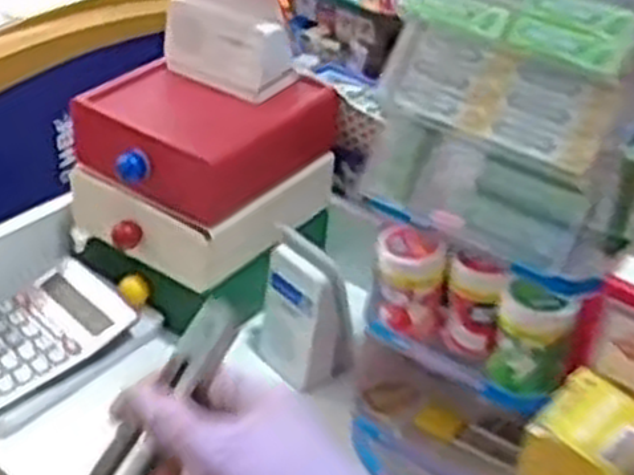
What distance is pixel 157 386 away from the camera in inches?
18.32

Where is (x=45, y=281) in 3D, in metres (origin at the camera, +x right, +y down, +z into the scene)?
(-0.273, 0.045, 1.043)

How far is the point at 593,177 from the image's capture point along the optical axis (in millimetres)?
703

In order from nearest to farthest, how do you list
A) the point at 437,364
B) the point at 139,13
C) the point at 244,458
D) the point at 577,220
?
the point at 244,458 → the point at 577,220 → the point at 437,364 → the point at 139,13

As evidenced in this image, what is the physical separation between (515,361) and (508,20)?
273 mm

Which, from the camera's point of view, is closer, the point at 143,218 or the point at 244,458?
the point at 244,458

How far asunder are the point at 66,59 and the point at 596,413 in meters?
0.917

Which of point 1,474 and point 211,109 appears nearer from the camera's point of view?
point 1,474

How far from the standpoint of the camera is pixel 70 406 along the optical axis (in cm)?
94.7

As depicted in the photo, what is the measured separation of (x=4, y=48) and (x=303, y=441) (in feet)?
3.520

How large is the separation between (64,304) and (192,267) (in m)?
0.141

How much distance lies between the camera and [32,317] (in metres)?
1.010

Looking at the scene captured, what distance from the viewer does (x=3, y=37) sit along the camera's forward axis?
139.2 cm

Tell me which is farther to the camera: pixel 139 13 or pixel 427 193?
pixel 139 13

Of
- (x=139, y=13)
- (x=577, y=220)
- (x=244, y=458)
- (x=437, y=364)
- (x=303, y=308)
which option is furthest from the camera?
(x=139, y=13)

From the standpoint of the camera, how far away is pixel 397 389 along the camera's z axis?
916 mm

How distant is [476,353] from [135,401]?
1.406 feet

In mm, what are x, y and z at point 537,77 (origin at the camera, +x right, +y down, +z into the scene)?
(146, -106, 702)

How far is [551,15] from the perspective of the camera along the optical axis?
0.691m

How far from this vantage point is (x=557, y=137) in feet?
2.282

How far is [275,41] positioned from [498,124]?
0.324 meters

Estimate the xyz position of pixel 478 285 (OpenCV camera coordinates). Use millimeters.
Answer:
(120, 36, 801)

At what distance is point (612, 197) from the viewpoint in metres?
0.730
